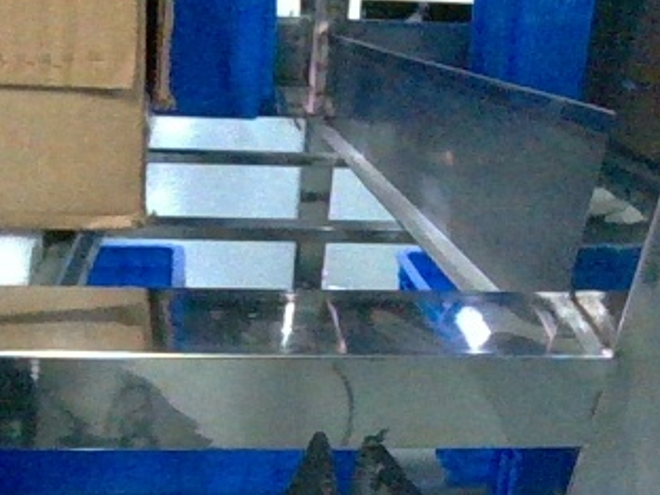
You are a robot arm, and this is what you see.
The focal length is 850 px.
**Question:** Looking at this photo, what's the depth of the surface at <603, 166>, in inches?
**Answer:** 11.0 in.

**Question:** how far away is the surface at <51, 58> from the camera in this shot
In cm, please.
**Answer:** 27.6 cm.

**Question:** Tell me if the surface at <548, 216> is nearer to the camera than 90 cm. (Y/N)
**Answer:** Y.

